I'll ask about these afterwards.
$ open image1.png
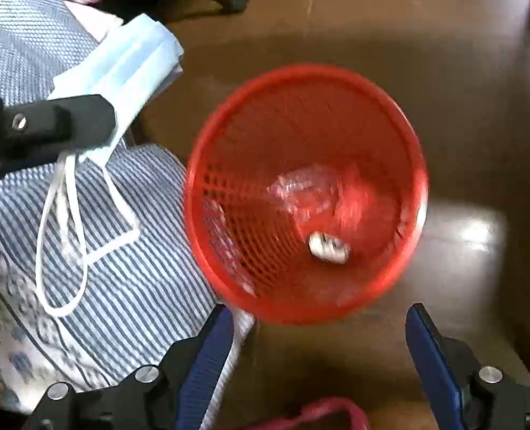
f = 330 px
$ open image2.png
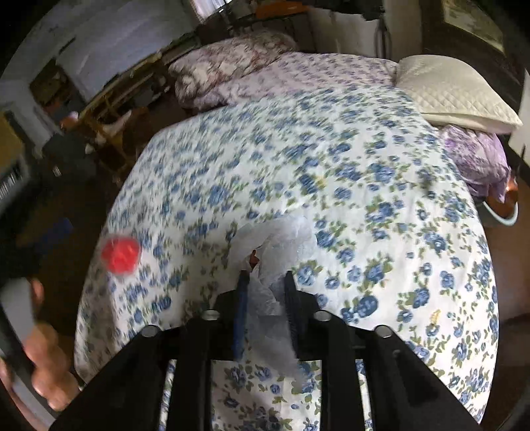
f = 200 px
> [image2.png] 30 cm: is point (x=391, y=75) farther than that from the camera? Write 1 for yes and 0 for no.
1
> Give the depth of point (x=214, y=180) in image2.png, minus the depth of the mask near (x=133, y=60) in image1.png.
10.5 cm
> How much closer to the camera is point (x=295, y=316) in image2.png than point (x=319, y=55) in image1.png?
36.8 cm
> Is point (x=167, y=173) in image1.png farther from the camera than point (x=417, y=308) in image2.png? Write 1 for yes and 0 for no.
1
